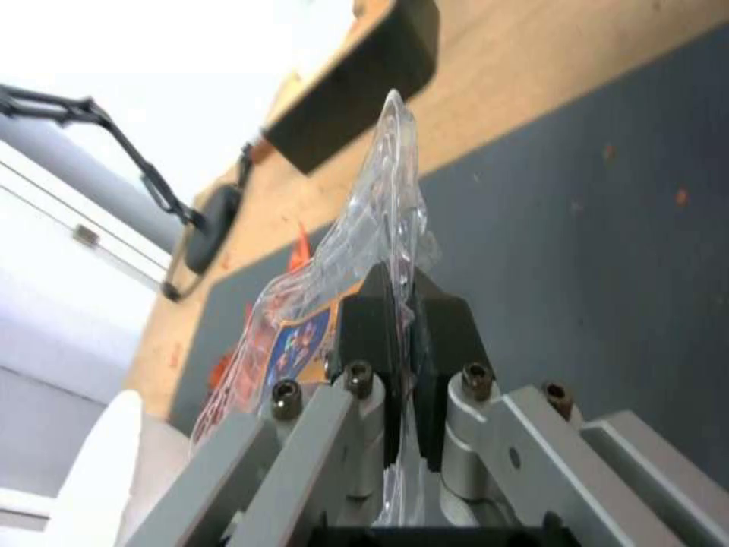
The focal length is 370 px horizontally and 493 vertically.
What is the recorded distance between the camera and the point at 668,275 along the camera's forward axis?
188 millimetres

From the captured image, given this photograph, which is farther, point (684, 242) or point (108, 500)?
point (108, 500)

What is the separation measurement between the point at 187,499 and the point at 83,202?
99.2 cm

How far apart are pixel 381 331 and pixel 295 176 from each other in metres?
0.485

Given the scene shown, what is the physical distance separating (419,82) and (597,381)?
0.296 meters

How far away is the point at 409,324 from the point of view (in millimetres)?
123

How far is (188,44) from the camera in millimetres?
613

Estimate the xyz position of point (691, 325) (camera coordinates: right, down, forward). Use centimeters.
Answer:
(15.6, 1.7, 17.5)

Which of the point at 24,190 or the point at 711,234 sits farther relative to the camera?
the point at 24,190

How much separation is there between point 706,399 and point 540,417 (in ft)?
0.482

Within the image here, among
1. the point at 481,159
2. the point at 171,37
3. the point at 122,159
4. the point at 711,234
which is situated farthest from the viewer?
the point at 122,159

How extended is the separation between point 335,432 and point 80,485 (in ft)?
1.719

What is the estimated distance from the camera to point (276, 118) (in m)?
0.465

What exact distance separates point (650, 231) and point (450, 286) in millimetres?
125

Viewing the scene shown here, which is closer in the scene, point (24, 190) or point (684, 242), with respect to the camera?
point (684, 242)

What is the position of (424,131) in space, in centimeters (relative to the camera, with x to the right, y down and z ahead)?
(6.1, -11.2, 37.9)

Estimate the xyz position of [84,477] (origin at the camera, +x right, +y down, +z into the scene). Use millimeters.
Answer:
(-338, 181, 441)

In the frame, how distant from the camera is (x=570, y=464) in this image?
64 mm

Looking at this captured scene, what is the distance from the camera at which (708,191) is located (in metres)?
0.190

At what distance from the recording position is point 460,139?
33.7 centimetres

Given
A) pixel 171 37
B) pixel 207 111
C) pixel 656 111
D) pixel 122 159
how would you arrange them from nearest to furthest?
pixel 656 111 < pixel 171 37 < pixel 207 111 < pixel 122 159

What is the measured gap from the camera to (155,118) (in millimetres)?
762

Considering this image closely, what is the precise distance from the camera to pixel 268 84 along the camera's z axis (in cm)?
63.3
